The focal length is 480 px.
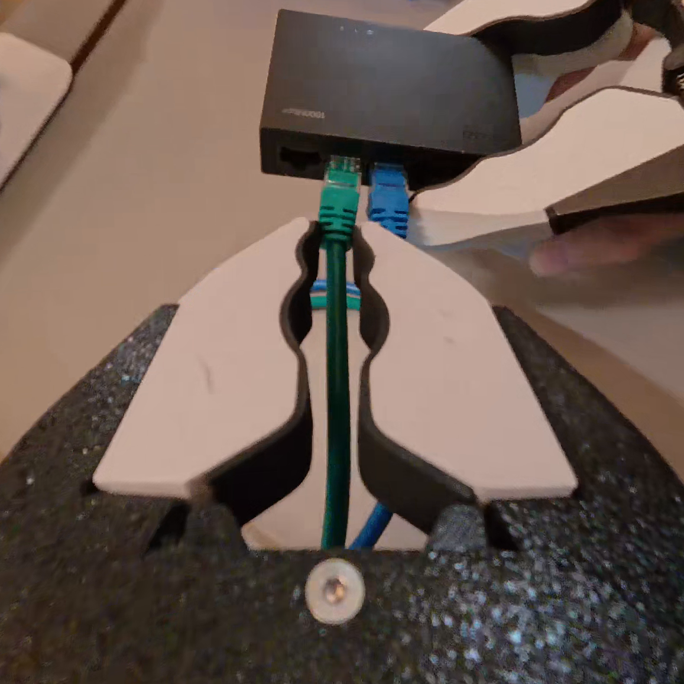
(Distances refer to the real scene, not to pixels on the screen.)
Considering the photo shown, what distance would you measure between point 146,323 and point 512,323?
6.9 centimetres

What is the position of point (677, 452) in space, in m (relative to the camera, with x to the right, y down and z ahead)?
(0.136, 0.041, 0.205)

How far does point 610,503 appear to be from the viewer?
0.216 feet

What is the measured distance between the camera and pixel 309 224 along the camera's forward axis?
11.6 centimetres

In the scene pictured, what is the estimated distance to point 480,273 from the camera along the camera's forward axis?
0.243m

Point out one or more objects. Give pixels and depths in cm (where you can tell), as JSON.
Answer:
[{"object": "blue plug", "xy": [388, 198], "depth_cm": 14.2}, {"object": "black switch", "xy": [385, 90], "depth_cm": 14.4}, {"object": "green cord", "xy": [336, 348]}]

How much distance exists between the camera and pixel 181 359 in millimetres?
83

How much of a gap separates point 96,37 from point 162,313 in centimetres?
46.3

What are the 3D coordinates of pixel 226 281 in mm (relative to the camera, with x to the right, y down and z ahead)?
(-25, -14, 99)

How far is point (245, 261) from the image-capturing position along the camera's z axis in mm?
105

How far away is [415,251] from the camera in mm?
109

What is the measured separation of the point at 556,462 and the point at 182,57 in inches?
16.06

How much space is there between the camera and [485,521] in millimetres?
66

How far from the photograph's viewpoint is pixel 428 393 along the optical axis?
7.8 centimetres

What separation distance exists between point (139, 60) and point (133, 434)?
0.416 metres
